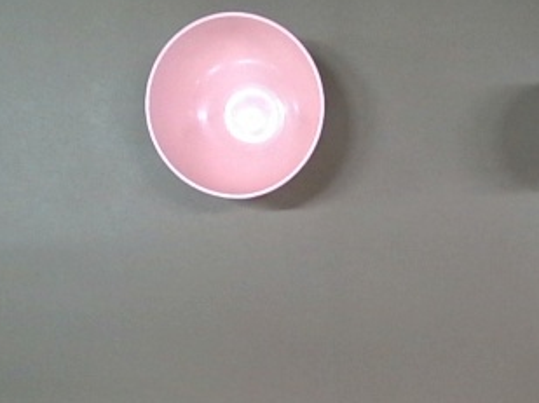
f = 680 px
What's the camera depth reading for the pink bowl at <232, 89>?

It's roughly 53.6 cm from the lens.

Tell me how wide the pink bowl at <232, 89> is.

My estimate is 13.4 cm.

